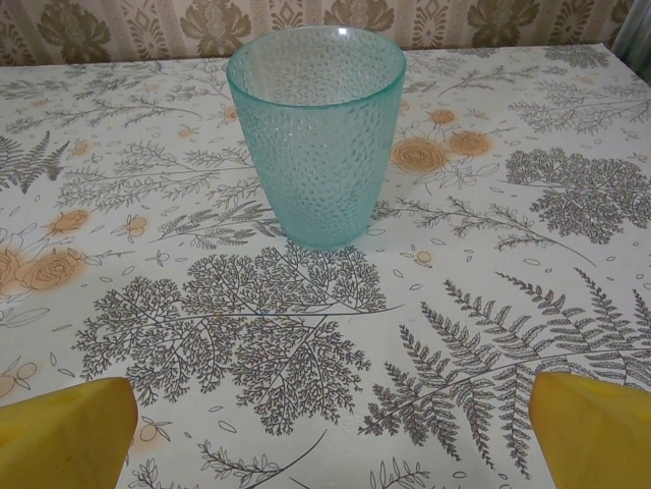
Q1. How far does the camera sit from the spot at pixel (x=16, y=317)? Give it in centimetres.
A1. The depth is 20.5 centimetres.

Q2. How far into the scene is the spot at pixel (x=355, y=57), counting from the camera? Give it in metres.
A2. About 0.193 metres.

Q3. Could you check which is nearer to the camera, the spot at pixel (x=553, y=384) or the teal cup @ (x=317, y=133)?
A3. That would be the spot at pixel (x=553, y=384).

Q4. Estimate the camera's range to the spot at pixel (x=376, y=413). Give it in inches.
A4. About 6.6 inches.

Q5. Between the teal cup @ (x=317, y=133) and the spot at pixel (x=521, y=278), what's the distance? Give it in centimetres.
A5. It comes to 13.6 centimetres.

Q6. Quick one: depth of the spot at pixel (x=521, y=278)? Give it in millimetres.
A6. Maybe 212 millimetres.

